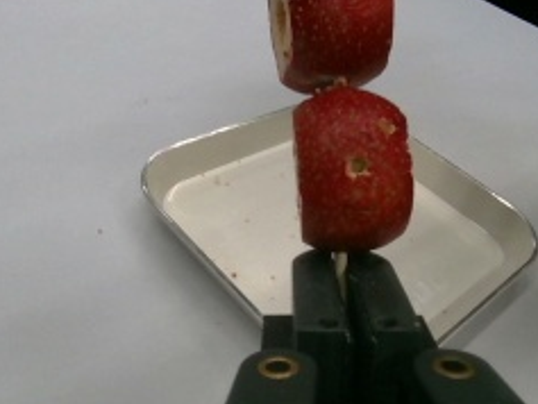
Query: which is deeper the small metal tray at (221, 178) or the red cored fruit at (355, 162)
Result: The small metal tray lies farther out.
